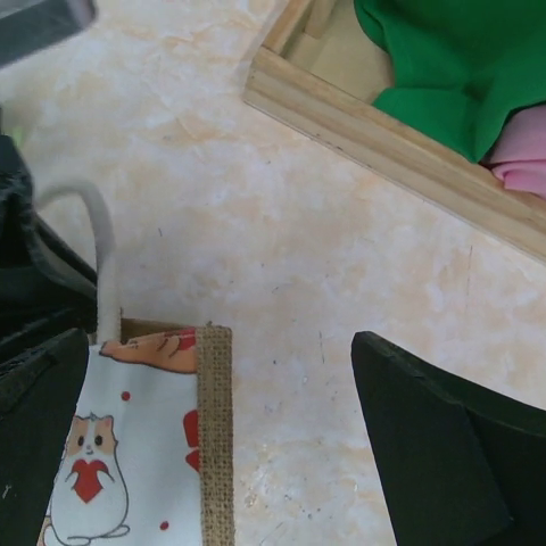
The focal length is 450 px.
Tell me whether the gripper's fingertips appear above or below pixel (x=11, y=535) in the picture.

Above

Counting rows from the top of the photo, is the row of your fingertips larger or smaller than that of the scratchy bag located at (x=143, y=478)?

Smaller

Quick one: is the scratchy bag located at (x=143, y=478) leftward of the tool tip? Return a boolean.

True

